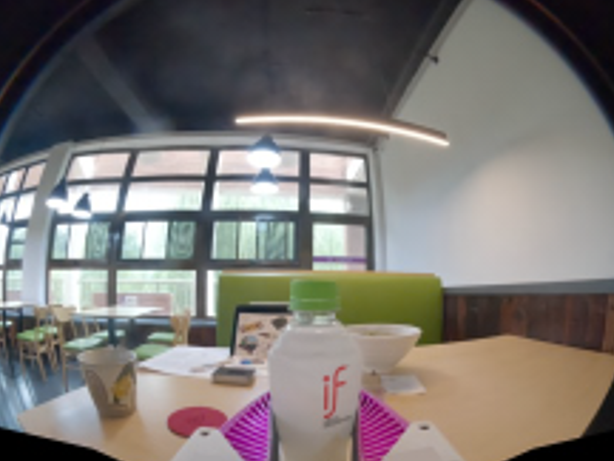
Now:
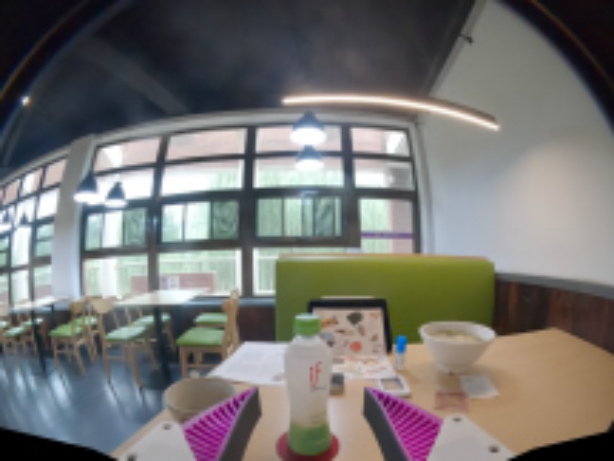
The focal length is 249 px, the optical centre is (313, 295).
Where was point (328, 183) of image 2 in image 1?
[283, 208]
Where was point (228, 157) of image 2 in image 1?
[191, 178]
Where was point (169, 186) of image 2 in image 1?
[132, 203]
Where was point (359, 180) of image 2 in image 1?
[315, 206]
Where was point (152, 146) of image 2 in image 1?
[121, 161]
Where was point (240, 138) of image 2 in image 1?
[203, 159]
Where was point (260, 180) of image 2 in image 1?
[219, 203]
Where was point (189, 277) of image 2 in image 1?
[146, 297]
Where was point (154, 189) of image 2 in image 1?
[119, 204]
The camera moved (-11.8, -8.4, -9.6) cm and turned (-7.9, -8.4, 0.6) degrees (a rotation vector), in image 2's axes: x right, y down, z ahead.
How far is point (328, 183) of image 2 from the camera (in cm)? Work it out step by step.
In image 1: (283, 208)
Lens distortion: too large to triangulate
Depth ≈ 286.1 cm
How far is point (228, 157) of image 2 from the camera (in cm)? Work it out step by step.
In image 1: (191, 178)
Lens distortion: too large to triangulate
Depth ≈ 270.8 cm
